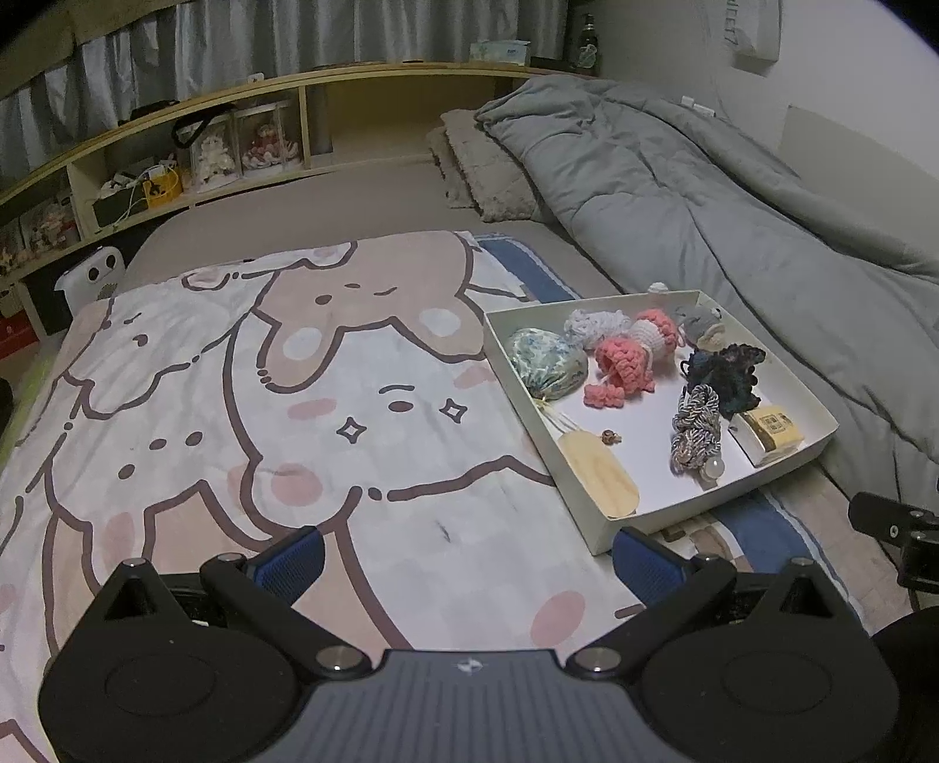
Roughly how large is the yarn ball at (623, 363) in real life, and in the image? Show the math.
Real span ≈ 5.9 cm
Edges: (618, 337), (629, 395)
Apparent span = √((629 - 618)² + (395 - 337)²) = 59 px
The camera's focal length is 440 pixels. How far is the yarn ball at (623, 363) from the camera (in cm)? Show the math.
Distance from the camera = focal length × real span / apparent span = 440 × 5.9 / 59 = 44.0 cm
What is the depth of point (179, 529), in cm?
29.6
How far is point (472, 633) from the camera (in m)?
0.266
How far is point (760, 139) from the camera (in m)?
0.738
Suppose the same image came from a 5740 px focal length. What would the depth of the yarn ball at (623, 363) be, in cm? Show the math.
Distance from the camera = focal length × real span / apparent span = 5740 × 5.9 / 59 = 574.0 cm
